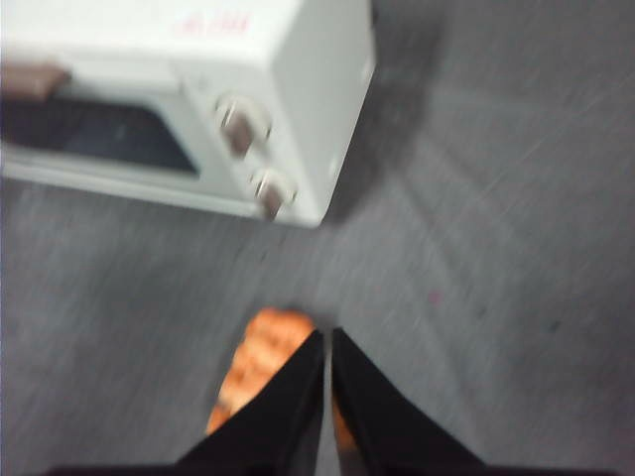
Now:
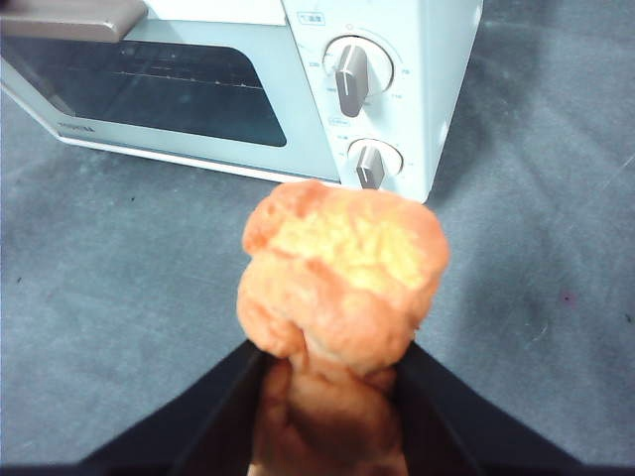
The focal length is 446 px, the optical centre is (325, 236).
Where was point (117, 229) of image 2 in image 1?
[55, 253]
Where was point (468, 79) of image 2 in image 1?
[365, 124]
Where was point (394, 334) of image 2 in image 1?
moved
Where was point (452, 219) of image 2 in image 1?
[348, 236]
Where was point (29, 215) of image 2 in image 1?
out of view
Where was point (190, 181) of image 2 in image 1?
[122, 209]
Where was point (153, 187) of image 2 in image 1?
[89, 214]
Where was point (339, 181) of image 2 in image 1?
[247, 205]
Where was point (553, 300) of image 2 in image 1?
[423, 301]
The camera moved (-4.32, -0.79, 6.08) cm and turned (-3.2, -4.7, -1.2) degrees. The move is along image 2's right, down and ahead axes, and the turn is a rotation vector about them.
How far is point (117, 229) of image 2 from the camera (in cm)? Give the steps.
Match in image 1: (55, 253)
Lens distortion: small
Without the rotation = (55, 253) rotated by (3.2, 4.7, 1.2) degrees = (103, 223)
Disparity in x = 103 - 117 = -14 px
Pixels from centre = 103 - 325 = -222 px
Depth = (focal length * move right - pixels from centre * move ahead) / disparity = (446 * (-4.32) - (-222) * 6.08) / (-14) = (-1926.72 - (-1349.76)) / (-14) = -576.96 / (-14) = 41.2 cm
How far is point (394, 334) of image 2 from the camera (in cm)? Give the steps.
Match in image 1: it moved, so can't triangulate
Depth: about 9.0 cm
